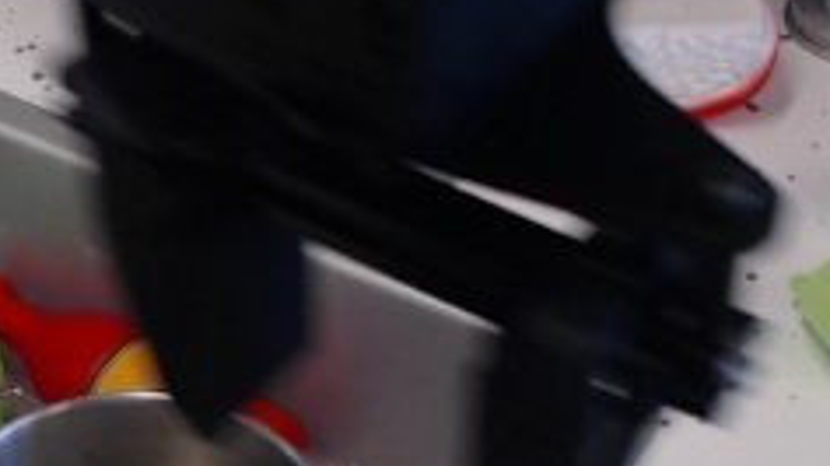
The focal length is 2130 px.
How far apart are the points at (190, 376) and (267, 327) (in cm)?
1.8
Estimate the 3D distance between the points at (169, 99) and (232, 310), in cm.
3.7
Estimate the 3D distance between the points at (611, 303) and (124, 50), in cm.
7.5
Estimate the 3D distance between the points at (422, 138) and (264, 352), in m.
0.075
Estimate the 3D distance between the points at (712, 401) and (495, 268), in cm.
3.1
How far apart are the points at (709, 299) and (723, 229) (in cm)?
1.3
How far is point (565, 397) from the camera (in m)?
0.248
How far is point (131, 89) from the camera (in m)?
0.275
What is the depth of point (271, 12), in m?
0.244
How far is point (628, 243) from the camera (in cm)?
24.7
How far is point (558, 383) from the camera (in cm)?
24.7
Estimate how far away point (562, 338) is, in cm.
24.3
